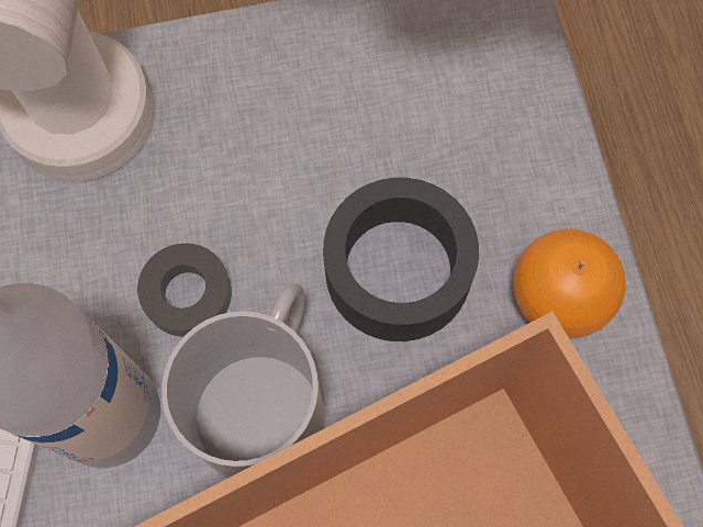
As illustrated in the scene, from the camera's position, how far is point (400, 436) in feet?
2.078

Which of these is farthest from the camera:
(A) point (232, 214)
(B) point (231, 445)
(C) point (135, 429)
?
(A) point (232, 214)

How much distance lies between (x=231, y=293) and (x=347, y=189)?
0.386ft

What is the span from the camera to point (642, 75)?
5.646 feet

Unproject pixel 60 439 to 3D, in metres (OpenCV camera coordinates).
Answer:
(-0.162, 0.099, 0.540)

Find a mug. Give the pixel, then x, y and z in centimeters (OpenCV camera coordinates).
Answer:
(244, 385), at (-7.5, 8.6, 67.7)

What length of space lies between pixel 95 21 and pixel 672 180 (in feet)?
3.490

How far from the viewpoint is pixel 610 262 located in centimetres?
64.1

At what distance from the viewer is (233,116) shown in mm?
747

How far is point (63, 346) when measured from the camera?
0.480 metres

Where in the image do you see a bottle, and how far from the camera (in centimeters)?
(30, 362), 46.2 centimeters

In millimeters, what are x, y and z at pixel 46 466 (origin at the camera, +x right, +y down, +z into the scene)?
(-210, 139, 664)

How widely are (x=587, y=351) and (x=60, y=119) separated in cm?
40.6

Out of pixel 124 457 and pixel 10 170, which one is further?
pixel 10 170

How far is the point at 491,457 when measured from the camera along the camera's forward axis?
2.170 ft

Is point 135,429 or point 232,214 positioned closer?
point 135,429

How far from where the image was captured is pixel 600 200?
28.46 inches

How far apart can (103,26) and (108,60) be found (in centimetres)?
110.8

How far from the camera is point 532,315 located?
653 mm
